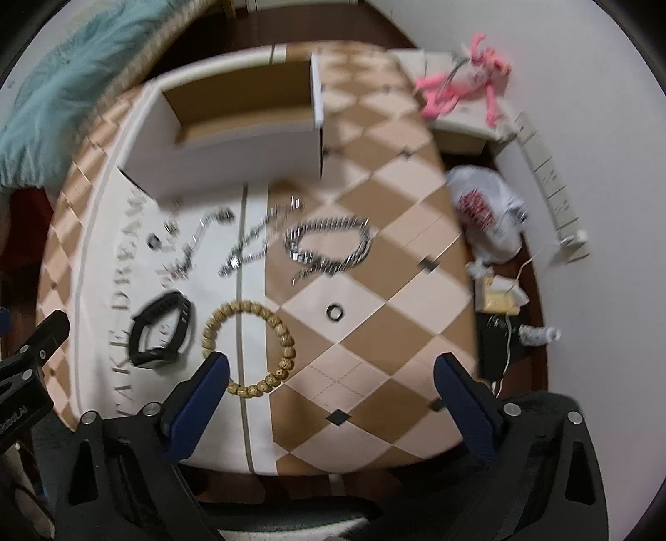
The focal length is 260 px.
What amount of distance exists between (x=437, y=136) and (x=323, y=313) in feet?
2.248

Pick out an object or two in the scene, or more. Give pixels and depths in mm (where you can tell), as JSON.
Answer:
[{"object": "open white cardboard box", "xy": [233, 162], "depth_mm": 188}, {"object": "white power strip", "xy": [553, 187]}, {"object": "white plastic bag", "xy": [487, 212], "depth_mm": 515}, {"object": "black band", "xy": [143, 333]}, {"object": "thick silver chain bracelet", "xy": [328, 246]}, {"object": "dark ring", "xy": [335, 312]}]

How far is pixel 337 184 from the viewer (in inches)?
8.77

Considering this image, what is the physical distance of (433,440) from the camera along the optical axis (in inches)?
6.92

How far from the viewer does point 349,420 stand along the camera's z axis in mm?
180

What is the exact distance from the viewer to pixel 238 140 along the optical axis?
0.162 m

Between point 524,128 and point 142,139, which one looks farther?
point 524,128

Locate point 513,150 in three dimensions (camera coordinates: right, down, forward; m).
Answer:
(0.556, -0.405, 0.563)

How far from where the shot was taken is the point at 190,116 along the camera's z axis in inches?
8.99

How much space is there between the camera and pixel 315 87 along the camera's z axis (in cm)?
16.5

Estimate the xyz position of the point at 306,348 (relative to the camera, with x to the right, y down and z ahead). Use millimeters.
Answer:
(-20, 50, 192)

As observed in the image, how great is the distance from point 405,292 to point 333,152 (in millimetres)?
151

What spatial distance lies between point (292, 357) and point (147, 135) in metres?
0.259

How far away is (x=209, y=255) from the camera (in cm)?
20.5

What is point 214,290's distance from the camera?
19.9 centimetres

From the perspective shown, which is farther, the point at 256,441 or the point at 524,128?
the point at 524,128

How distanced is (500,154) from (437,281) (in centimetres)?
75.3

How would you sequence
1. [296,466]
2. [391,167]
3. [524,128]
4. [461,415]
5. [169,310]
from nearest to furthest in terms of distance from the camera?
1. [461,415]
2. [296,466]
3. [169,310]
4. [391,167]
5. [524,128]
